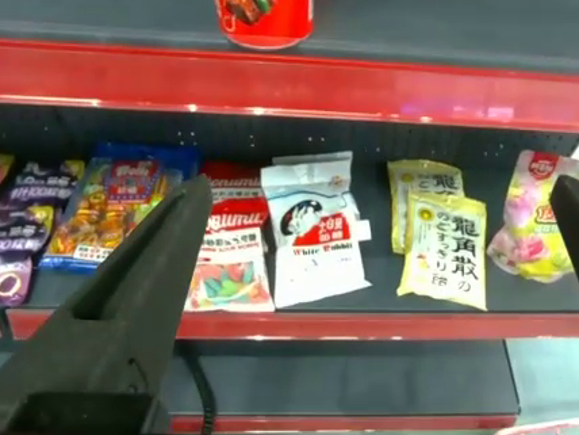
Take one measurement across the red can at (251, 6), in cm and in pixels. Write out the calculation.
True size ≈ 6.0 cm
Endpoints: (217, 6), (311, 6)
Size in pixels = 311 - 217 = 94 px
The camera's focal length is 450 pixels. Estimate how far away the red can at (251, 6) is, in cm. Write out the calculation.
Distance from the camera = focal length × true size / size in pixels = 450 × 6.0 / 94 = 28.7 cm
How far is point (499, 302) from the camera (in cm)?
68.0
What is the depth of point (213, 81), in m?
0.302
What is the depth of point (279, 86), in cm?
30.6
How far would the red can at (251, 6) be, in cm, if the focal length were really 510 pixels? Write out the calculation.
Distance from the camera = focal length × true size / size in pixels = 510 × 6.0 / 94 = 32.6 cm
